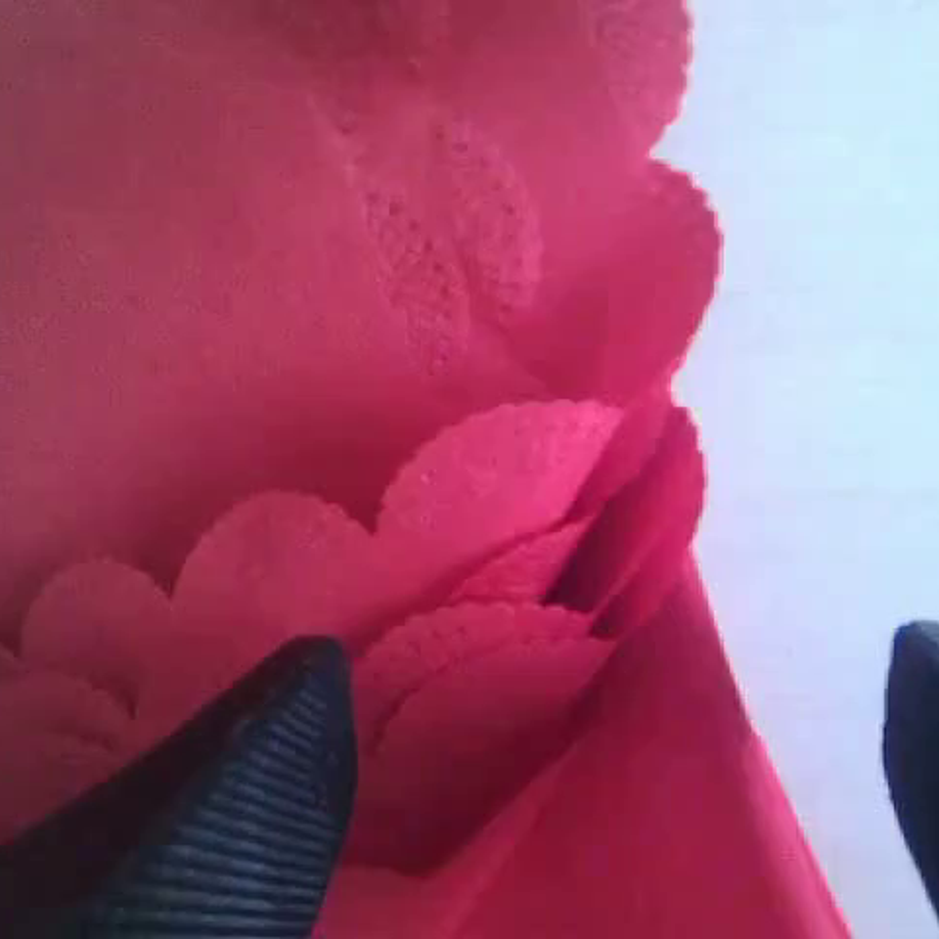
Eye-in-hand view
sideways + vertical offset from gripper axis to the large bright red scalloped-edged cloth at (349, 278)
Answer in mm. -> 40 millimetres to the left, then 44 millimetres up.
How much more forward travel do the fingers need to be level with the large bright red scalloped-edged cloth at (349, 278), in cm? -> 4.6 centimetres.
